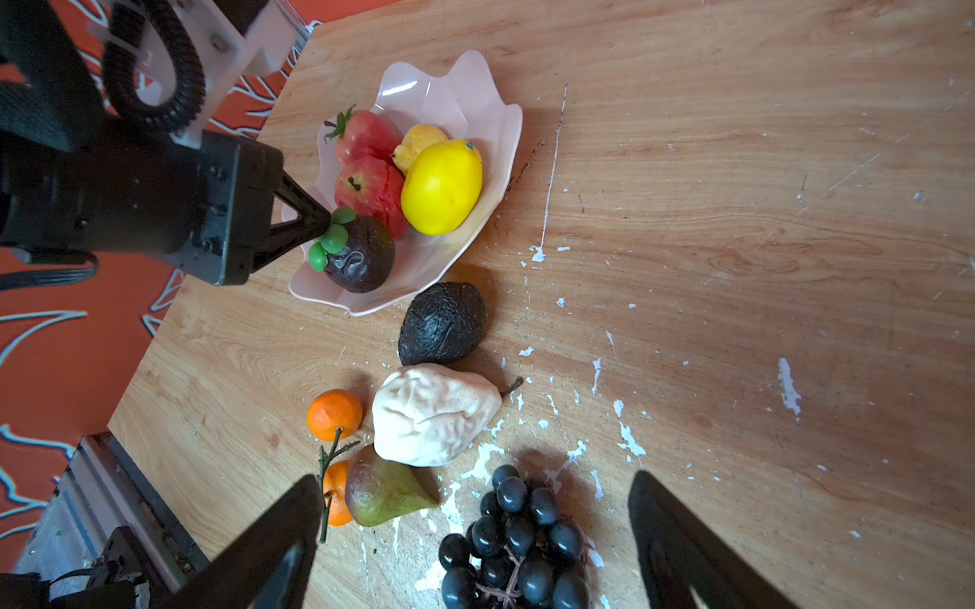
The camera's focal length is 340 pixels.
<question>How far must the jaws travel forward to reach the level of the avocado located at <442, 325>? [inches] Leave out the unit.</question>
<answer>5.8</answer>
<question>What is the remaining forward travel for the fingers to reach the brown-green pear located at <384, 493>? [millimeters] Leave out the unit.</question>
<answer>91</answer>
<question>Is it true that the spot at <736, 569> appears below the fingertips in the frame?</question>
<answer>yes</answer>
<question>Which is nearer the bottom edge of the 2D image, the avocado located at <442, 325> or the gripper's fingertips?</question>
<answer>the gripper's fingertips</answer>
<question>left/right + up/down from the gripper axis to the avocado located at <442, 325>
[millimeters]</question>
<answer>left: 27; down: 38</answer>
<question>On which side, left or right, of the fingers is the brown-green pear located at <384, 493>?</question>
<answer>left</answer>
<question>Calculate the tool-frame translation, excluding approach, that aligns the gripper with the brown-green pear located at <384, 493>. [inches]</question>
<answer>left: 2.6; down: 5.1</answer>
